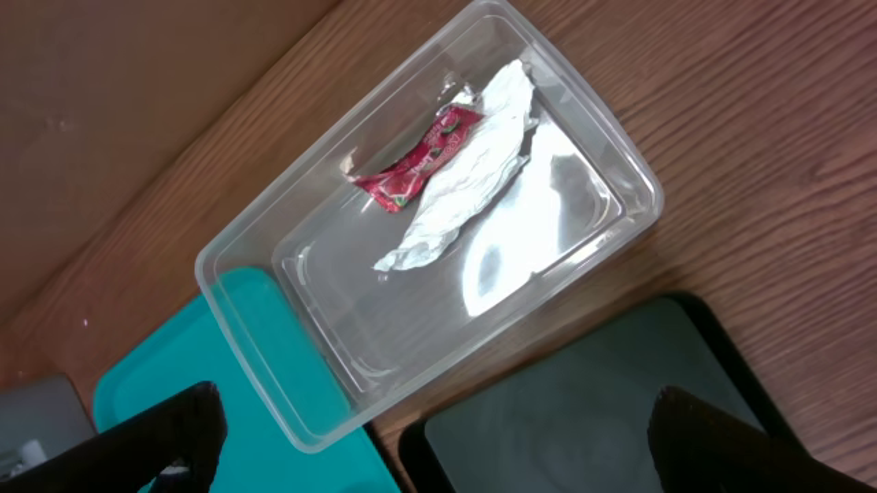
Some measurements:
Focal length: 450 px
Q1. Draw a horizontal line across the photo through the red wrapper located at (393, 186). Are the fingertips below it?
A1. yes

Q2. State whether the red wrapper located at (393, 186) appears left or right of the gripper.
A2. left

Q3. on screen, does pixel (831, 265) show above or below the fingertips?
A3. above

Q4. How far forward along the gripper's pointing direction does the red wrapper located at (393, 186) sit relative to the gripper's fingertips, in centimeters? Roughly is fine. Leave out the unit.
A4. 31

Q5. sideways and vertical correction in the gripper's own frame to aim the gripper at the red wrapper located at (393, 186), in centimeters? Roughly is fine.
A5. 4 left; 5 down

